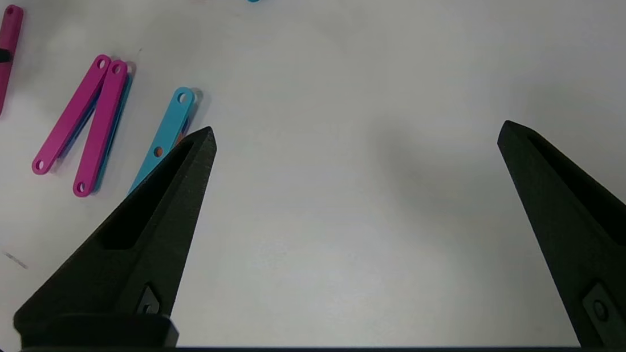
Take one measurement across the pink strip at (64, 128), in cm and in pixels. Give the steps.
Physical size ≈ 12.9 cm
Endpoints: (37, 174), (108, 57)
Apparent size = √((108 − 37)² + (174 − 57)²) = 137 px
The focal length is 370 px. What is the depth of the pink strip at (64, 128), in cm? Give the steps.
Distance from the camera = focal length × physical size / apparent size = 370 × 12.9 / 137 = 34.8 cm
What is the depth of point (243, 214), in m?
0.294
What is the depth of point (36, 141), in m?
0.369
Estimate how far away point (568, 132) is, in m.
0.244
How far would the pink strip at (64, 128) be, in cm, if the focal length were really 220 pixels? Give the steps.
Distance from the camera = focal length × physical size / apparent size = 220 × 12.9 / 137 = 20.7 cm
